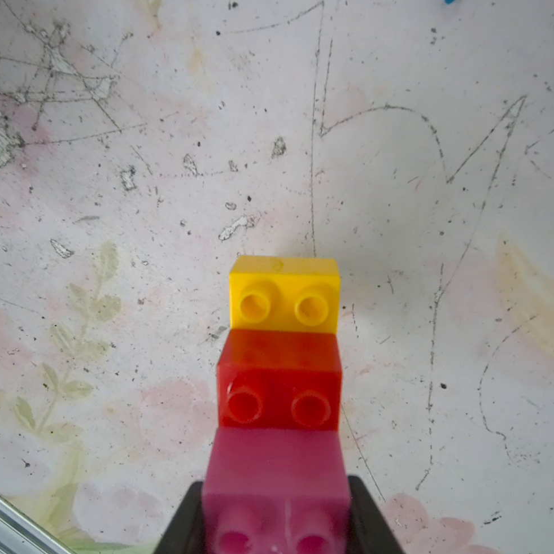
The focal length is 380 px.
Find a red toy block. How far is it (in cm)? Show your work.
Location: (280, 369)
Edges: (217, 377), (341, 381)
Span in the image = sqrt((341 - 217)^2 + (381 - 377)^2) = 124 px
Real span: about 3.1 cm
Depth = focal length * real span / span in the image = 380 * 3.1 / 124 = 9.5 cm
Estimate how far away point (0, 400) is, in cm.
27.8
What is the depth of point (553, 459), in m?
0.25
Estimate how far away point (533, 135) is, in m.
0.19
